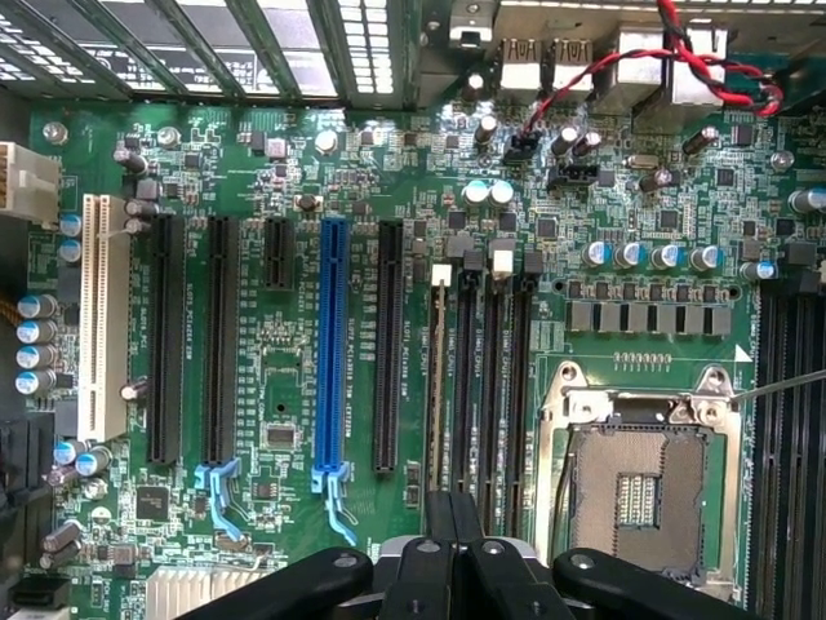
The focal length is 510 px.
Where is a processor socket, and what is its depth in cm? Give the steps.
Pixel: (642, 482)
Edge pixels: (537, 472), (739, 482)
Size in pixels = sqrt((739 - 537)**2 + (482 - 472)**2) = 202 px
Real size ~ 7.9 cm
Depth = focal length * real size / size in pixels = 510 * 7.9 / 202 = 19.9 cm
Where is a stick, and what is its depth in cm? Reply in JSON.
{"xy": [439, 375], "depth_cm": 18.7}
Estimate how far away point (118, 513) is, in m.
0.19
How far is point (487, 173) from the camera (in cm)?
19.1
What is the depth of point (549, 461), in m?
0.19
